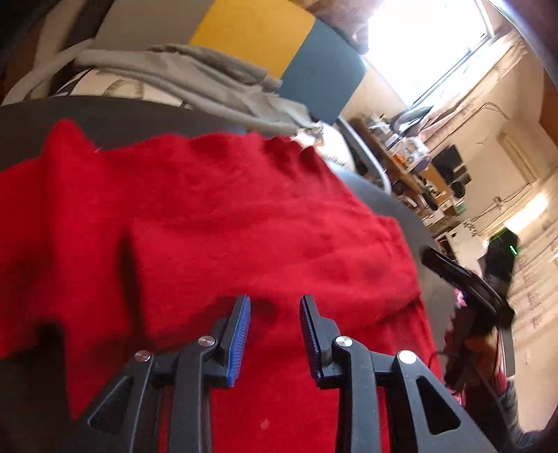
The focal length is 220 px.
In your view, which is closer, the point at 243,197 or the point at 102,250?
the point at 102,250

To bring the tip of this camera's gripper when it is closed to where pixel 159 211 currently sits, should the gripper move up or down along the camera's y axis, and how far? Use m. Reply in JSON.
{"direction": "up", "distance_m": 0.059}

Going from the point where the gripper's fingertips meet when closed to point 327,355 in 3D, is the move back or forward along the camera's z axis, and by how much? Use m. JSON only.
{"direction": "back", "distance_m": 0.056}

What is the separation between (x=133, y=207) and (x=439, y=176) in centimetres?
260.6

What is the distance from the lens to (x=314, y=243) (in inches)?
8.26

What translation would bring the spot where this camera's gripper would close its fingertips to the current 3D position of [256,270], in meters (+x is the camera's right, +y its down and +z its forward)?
(-0.013, -0.014, 0.028)

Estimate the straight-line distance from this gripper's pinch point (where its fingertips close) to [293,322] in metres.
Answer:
0.033

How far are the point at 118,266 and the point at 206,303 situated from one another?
66 mm

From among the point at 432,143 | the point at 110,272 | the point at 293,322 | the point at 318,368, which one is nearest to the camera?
the point at 318,368

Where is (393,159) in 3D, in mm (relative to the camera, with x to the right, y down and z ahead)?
(749, -522, 1127)

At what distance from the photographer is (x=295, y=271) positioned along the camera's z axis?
18.0 centimetres

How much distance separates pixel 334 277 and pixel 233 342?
0.143 meters

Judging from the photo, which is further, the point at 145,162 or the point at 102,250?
the point at 145,162

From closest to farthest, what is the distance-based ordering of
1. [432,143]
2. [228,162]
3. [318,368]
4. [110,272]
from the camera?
[318,368]
[110,272]
[228,162]
[432,143]

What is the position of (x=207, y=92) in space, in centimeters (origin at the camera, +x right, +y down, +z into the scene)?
(-17.7, -40.2, 45.2)

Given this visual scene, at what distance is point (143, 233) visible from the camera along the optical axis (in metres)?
0.125

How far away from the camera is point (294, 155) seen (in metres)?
0.295

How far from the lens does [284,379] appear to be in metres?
0.133

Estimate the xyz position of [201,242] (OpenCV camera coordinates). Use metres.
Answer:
(-0.052, 0.000, 0.147)

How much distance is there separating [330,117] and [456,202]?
2225 mm

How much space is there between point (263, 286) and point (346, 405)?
0.358 ft

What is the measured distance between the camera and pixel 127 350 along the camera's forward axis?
9.4cm

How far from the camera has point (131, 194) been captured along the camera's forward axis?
14.2 cm

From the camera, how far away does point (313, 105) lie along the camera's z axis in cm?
80.6

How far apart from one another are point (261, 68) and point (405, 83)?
1.249 metres

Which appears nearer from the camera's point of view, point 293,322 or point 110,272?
point 110,272

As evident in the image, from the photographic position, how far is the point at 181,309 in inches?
4.44
